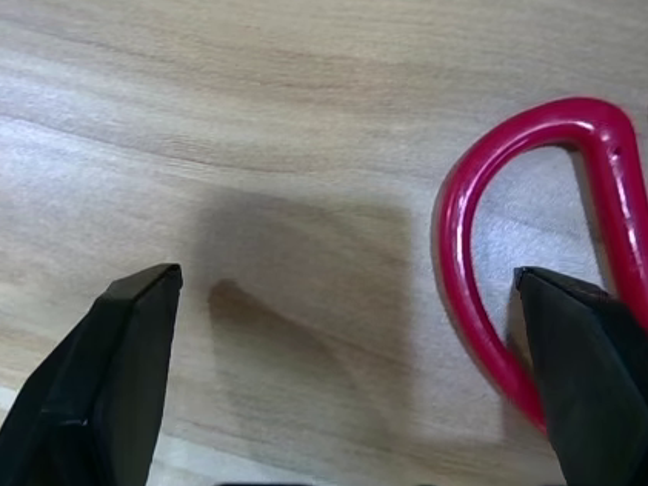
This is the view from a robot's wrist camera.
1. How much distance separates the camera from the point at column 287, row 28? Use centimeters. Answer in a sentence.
In this image, the depth of the point at column 287, row 28 is roughly 13.4 cm.
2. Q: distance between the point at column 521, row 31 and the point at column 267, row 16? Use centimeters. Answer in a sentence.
The direct distance between the point at column 521, row 31 and the point at column 267, row 16 works out to 5.4 cm.
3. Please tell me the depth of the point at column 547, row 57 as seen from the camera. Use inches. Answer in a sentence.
Measured from the camera, the point at column 547, row 57 is 5.0 in away.
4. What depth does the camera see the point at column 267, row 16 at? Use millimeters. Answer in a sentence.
The point at column 267, row 16 has a depth from the camera of 135 mm.
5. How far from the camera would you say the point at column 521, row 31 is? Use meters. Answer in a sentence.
The point at column 521, row 31 sits 0.128 m from the camera.
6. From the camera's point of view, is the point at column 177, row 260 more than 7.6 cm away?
Yes.
